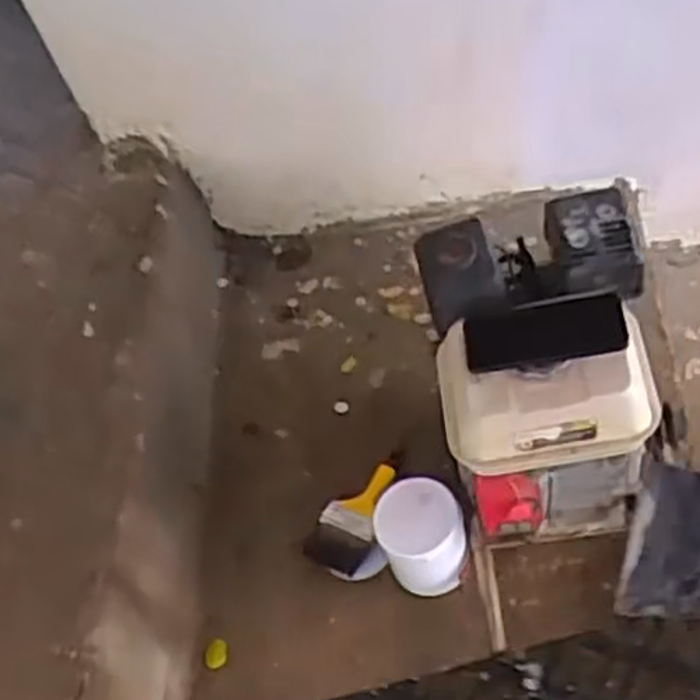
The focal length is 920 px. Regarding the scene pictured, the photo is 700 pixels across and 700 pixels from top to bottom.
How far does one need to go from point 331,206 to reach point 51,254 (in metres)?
0.537

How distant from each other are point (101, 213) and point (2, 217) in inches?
9.98

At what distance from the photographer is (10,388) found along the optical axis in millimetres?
1400

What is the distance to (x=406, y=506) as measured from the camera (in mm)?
1223

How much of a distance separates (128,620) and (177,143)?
86.4 centimetres

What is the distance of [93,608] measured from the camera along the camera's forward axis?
1115 millimetres

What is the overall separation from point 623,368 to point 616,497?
0.916ft

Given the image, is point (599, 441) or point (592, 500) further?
point (592, 500)

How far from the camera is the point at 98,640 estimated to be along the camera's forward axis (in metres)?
1.104

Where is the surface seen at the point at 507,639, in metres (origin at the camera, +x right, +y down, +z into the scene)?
(0.221, 0.404, 1.240)

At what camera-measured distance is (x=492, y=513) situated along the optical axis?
114.9 cm

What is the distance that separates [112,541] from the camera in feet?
4.065

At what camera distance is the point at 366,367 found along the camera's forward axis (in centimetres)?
161.1

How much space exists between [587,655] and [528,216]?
3.993 ft

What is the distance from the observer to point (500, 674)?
541mm

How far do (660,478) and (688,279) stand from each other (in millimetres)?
1322

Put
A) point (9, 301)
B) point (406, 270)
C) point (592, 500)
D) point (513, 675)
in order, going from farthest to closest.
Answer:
1. point (406, 270)
2. point (9, 301)
3. point (592, 500)
4. point (513, 675)

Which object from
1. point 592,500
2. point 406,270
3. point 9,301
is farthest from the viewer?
point 406,270

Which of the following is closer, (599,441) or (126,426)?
(599,441)

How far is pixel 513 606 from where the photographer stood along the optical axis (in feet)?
4.207

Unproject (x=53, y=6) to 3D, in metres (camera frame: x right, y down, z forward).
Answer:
(-0.420, -0.473, 1.430)

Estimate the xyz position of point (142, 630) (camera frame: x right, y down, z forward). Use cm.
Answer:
(-28.3, 38.3, 121.2)

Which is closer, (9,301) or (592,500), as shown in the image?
(592,500)
